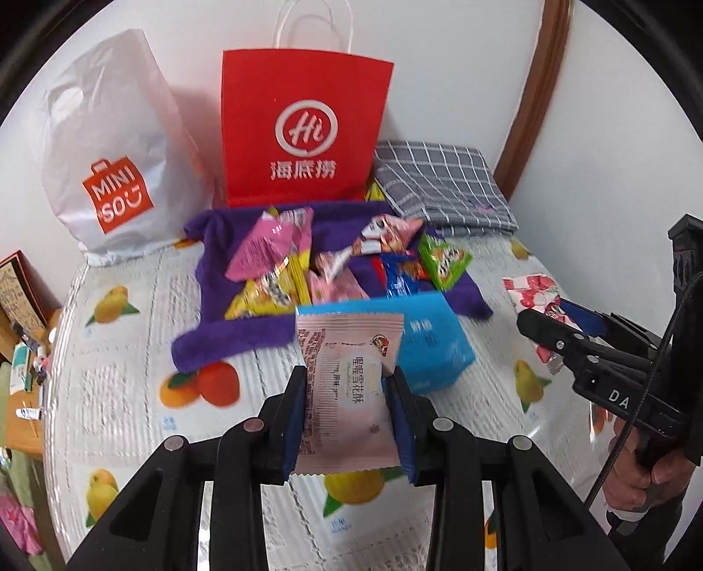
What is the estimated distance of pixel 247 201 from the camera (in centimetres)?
35.9

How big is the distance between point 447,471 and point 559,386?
36.0cm

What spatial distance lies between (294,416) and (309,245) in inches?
9.72

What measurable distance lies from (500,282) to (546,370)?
0.558 feet

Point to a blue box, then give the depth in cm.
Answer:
[440, 343], 22.8 cm

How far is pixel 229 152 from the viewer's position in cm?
28.9

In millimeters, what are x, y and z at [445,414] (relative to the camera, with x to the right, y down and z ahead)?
(100, 111, 245)

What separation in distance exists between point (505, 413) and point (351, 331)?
0.25 meters

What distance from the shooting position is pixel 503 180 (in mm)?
610

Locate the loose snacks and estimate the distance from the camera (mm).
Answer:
[335, 287], 283 mm

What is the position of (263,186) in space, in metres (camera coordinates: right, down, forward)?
(-0.121, -0.172, 0.353)

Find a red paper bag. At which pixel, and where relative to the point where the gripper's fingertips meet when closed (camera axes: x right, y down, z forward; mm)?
(303, 127), offset (-57, -269, 166)

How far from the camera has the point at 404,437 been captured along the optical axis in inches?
3.11

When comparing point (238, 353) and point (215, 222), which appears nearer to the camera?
point (238, 353)

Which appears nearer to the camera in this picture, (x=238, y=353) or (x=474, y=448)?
(x=474, y=448)

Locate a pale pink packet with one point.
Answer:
(347,396)

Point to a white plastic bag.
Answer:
[114,145]

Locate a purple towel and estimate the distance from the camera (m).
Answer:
(220,343), 0.235 m

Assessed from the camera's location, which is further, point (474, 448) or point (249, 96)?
point (249, 96)

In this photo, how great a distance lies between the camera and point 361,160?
0.37 meters

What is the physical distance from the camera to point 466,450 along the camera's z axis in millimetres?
63

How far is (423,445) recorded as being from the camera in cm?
7.0

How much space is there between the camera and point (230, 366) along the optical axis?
0.24m
